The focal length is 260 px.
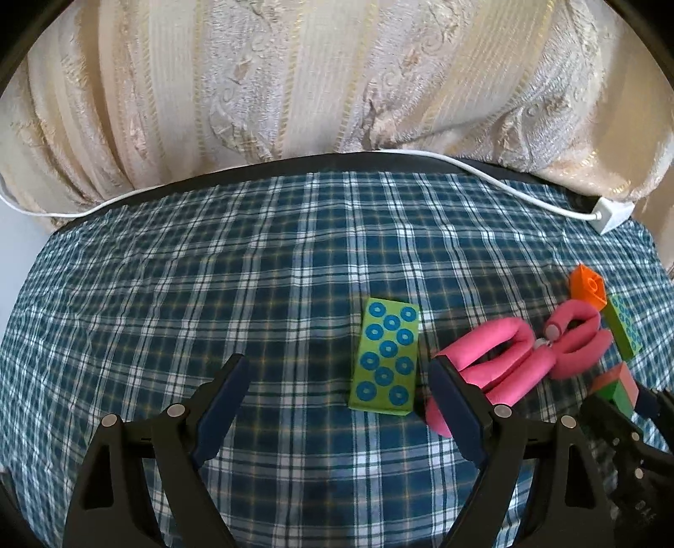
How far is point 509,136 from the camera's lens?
0.206 m

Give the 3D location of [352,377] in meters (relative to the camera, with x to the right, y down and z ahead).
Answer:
(0.008, 0.048, 0.131)

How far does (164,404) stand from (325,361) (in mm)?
105

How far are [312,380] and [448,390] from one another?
71mm

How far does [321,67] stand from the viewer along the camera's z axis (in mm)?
187

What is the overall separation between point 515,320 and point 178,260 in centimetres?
25.1

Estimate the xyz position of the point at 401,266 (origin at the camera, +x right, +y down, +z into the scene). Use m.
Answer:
(0.044, -0.014, 0.176)

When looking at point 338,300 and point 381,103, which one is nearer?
point 338,300

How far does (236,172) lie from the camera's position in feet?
0.905

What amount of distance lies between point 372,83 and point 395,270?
0.190m

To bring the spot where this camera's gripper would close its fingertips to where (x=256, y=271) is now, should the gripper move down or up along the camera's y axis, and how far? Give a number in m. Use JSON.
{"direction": "up", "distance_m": 0.045}

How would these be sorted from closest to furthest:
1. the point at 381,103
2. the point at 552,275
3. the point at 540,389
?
the point at 540,389
the point at 552,275
the point at 381,103

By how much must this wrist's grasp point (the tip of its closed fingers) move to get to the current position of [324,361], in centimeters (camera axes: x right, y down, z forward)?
(-0.7, 0.6, 0.7)

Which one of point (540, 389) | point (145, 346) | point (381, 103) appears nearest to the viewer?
point (540, 389)

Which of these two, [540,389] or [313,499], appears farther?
[540,389]

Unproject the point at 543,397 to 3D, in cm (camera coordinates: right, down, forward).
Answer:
(12.7, 6.8, 11.2)

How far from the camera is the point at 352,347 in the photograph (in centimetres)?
14.1

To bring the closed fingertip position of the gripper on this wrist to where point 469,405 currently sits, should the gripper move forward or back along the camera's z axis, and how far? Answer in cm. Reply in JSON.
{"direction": "back", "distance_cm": 5.7}

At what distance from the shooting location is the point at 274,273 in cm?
17.6

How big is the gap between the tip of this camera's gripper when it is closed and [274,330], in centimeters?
4.4

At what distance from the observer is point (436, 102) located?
0.203 m

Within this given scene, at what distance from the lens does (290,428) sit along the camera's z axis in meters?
0.115

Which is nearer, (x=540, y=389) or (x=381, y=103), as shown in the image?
(x=540, y=389)

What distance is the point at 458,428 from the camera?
0.076 m

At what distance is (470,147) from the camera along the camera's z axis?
0.252 metres

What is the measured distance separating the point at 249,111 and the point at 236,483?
321 mm

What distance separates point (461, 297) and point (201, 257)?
199 millimetres
